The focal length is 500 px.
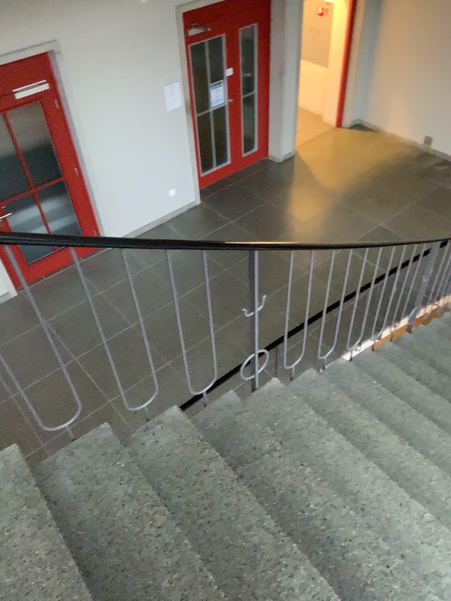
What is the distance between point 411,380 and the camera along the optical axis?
3062 mm

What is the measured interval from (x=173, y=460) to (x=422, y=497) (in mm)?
1109

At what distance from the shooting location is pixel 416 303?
3.48 meters

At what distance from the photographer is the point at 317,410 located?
2.54m

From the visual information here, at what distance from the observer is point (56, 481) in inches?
66.8

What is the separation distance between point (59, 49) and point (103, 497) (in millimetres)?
4421

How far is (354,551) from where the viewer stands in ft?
5.93

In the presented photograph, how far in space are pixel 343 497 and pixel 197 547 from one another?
0.68 m

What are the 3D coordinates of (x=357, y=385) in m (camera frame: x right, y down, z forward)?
(0.77, 0.53, 2.90)

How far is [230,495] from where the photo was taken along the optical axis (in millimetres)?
1789

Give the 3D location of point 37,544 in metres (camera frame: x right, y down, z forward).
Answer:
(-0.53, 0.71, 1.40)

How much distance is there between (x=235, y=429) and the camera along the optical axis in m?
2.18

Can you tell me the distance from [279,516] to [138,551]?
60cm

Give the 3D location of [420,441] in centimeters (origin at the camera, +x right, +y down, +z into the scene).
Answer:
(99, 74, 251)

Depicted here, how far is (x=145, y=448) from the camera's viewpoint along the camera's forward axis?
1910 millimetres

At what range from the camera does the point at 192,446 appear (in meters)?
1.96
